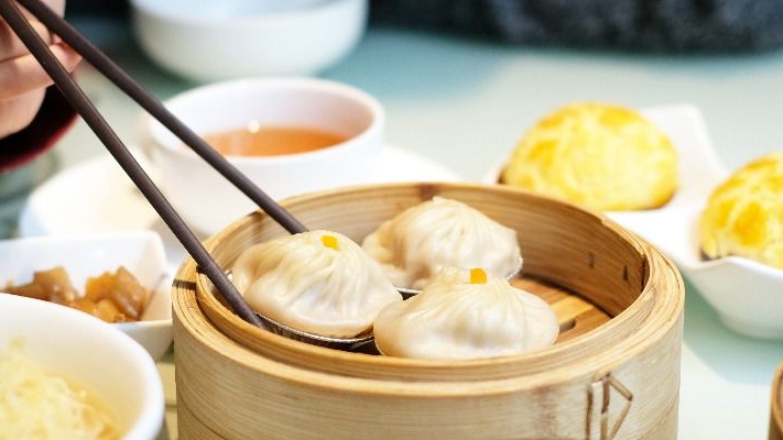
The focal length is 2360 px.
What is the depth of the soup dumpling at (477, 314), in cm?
70.9
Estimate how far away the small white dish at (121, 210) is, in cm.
89.0
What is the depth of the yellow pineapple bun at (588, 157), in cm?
86.8
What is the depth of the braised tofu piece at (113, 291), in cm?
79.0
